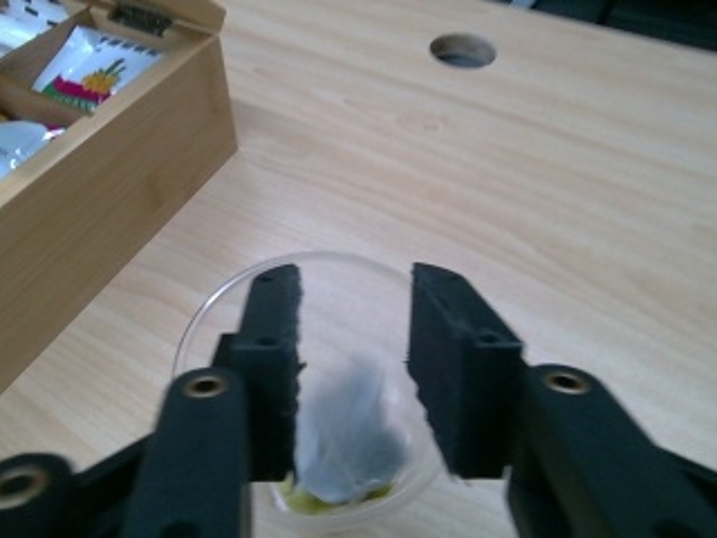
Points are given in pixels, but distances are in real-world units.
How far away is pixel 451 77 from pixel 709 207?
177mm

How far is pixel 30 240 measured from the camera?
7.18 inches

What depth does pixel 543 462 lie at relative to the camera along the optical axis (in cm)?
6.5

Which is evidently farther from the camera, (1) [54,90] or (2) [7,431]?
(1) [54,90]

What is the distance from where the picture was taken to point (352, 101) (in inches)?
13.05

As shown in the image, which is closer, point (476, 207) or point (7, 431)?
point (7, 431)

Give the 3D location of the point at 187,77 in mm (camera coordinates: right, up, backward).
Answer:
(-84, 93, -230)

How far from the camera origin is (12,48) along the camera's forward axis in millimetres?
229

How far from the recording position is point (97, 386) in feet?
0.665

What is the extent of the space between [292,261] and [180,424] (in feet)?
0.633

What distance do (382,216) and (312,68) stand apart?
15.0 centimetres

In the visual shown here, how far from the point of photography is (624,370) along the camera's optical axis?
0.227 m

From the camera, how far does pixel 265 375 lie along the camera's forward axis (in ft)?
0.239

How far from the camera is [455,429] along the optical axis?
0.259 ft

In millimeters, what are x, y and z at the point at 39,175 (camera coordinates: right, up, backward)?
(-122, 36, -175)

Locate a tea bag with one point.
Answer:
(346, 440)

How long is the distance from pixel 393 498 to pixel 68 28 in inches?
10.92

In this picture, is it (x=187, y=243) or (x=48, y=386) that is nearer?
(x=48, y=386)
